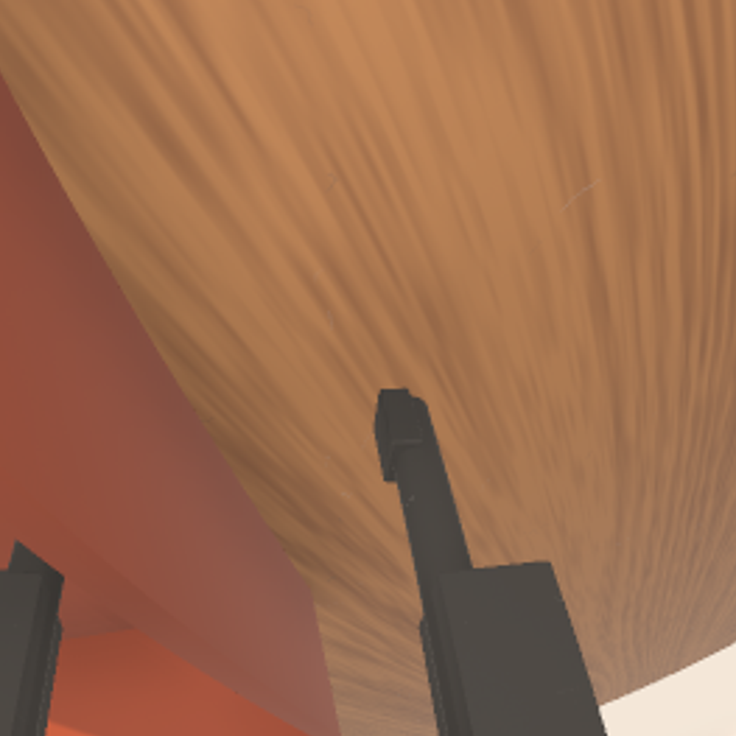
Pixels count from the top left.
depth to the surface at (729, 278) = 19.0 centimetres.
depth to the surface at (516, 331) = 17.9 centimetres.
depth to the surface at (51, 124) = 10.3 centimetres.
